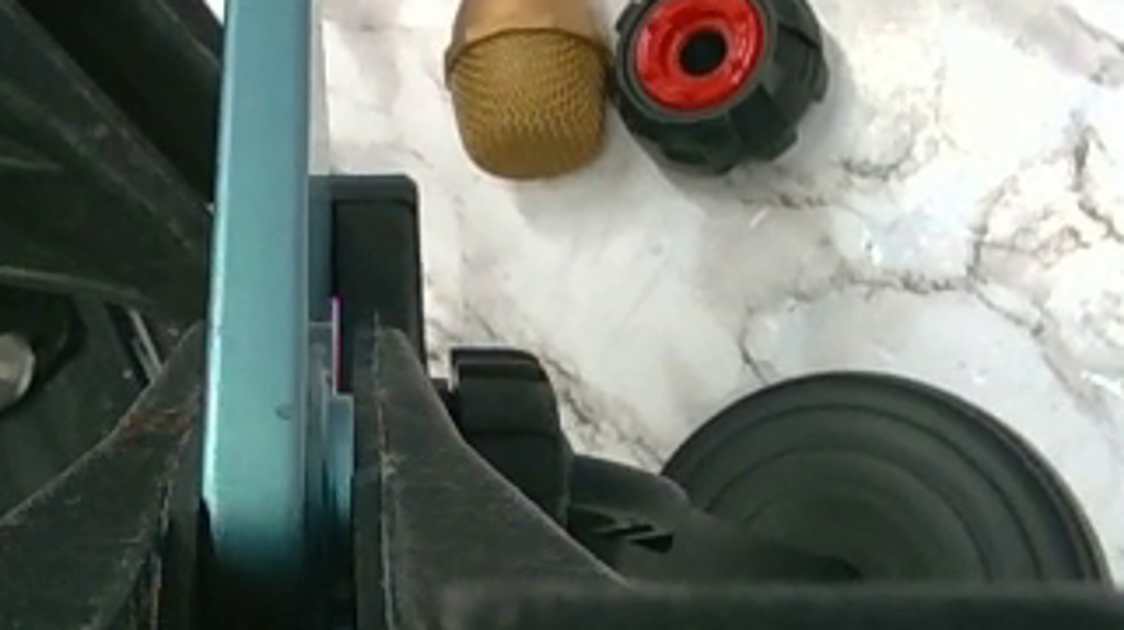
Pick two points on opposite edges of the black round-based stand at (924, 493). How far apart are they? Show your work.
Physical size ~ 9.2 cm
Opposite edges: (720, 413), (1104, 565)
Size in the image = sqrt((1104 - 720)**2 + (565 - 413)**2) = 413 px
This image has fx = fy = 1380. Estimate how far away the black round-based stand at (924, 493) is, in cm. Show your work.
Distance = focal length * physical size / size in the image = 1380 * 9.2 / 413 = 30.7 cm
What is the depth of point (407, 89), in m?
0.466
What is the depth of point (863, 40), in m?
0.377
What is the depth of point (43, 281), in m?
0.207
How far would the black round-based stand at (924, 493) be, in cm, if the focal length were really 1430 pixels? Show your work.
Distance = focal length * physical size / size in the image = 1430 * 9.2 / 413 = 31.9 cm
